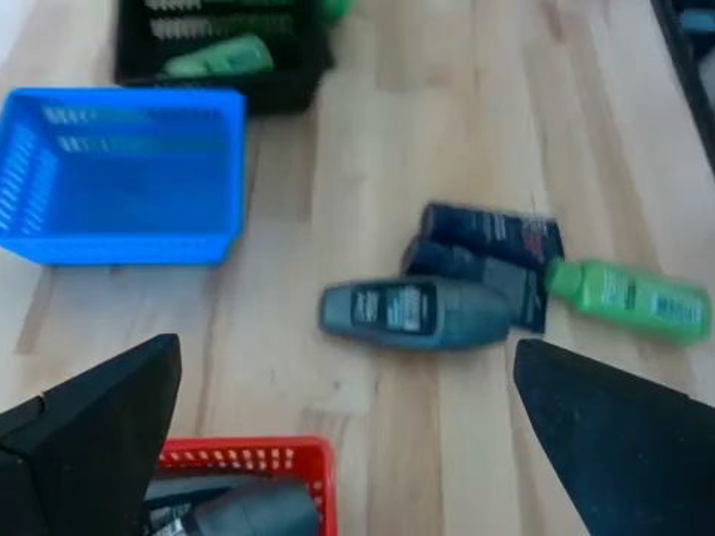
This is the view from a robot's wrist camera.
**Question:** If you guide a person facing the camera toward the black basket @ (169,29) by clock directions, with 12 straight ahead, is it closer to 9 o'clock or 3 o'clock?
**Answer:** 3 o'clock

**Question:** Is the left half of the image free of the black basket @ (169,29)?
**Answer:** no

